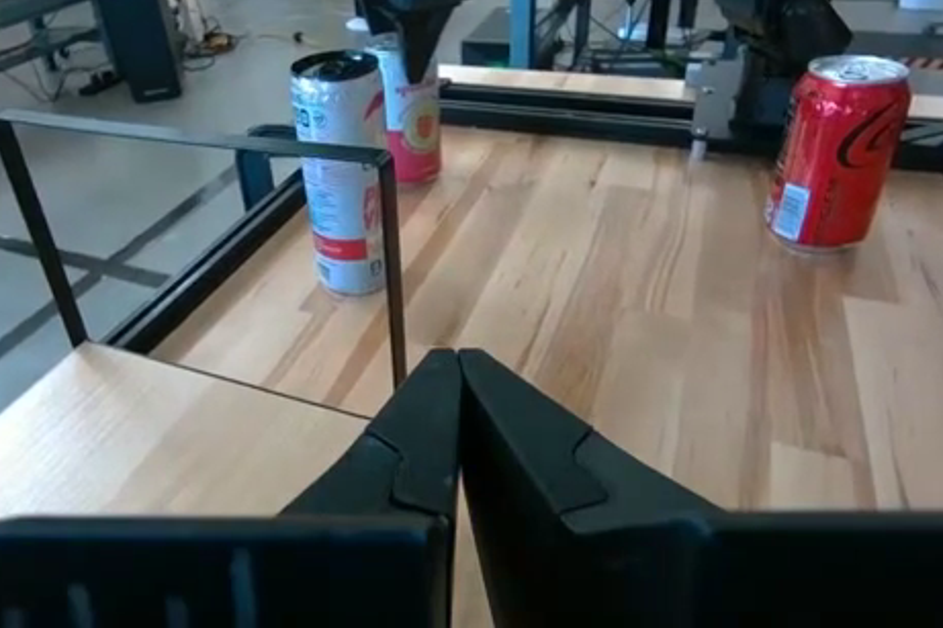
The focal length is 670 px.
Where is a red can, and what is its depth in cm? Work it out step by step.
Position in the image: (851, 97)
Edges: (815, 249), (861, 56)
Span in the image = √((861 − 815)² + (249 − 56)²) = 198 px
Physical span ≈ 12.8 cm
Depth = focal length × physical span / span in the image = 670 × 12.8 / 198 = 43.3 cm
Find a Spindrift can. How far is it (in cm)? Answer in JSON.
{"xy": [338, 76], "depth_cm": 39.0}
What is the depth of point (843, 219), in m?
0.445
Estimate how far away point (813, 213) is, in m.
0.448
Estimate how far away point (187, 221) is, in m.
2.390
